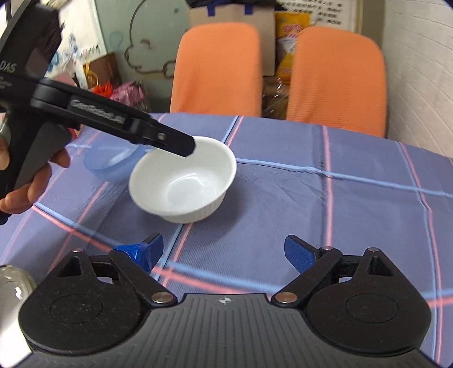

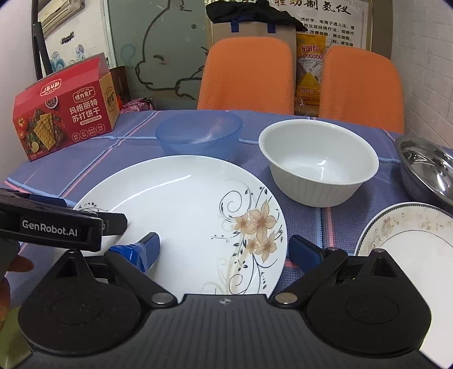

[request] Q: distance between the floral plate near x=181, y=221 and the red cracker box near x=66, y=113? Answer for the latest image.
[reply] 13.0 inches
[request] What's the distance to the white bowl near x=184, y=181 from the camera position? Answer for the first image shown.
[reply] 10.1 inches
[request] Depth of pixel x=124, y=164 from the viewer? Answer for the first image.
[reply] 9.9 inches
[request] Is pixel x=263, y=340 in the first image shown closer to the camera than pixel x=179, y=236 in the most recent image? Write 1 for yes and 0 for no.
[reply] 1
